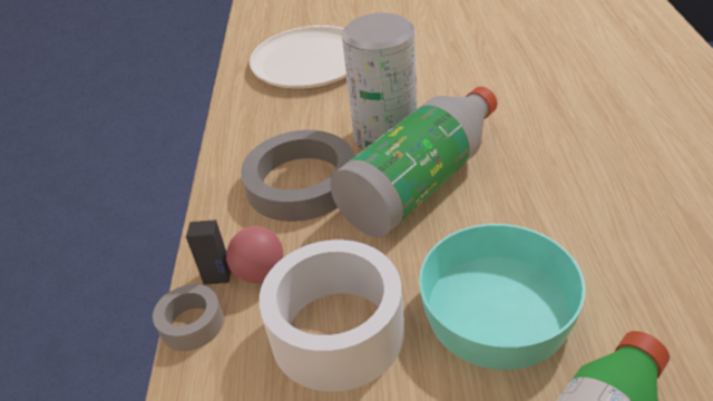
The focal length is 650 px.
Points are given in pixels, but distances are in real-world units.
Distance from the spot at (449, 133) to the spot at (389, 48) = 9.0 cm
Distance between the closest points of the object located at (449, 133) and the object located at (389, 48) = 0.5 cm
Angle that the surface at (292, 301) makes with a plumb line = 0 deg
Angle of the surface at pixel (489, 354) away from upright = 8 deg
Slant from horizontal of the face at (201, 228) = 1 deg
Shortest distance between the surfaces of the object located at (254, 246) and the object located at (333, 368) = 2.0 cm
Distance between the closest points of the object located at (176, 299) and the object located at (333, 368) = 4.1 cm
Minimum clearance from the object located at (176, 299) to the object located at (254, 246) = 2.2 cm
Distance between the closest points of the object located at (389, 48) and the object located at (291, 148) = 1.8 cm
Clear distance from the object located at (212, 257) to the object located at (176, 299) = 1.5 cm
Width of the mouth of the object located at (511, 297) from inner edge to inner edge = 11.2 cm
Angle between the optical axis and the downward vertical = 49 deg
